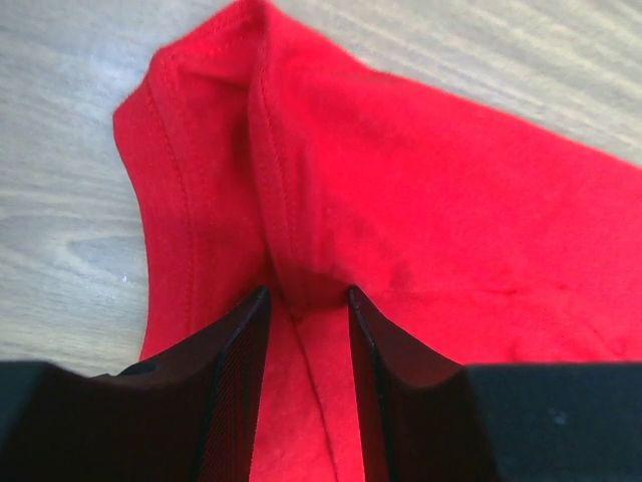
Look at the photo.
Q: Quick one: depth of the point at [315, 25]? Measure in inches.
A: 5.3 inches
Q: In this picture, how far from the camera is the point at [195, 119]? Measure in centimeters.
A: 12.8 centimeters
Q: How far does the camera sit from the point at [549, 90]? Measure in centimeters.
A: 16.1 centimeters
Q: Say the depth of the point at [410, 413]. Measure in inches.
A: 1.8 inches
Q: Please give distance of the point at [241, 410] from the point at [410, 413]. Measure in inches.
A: 2.4 inches
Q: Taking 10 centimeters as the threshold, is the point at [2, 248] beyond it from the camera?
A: yes
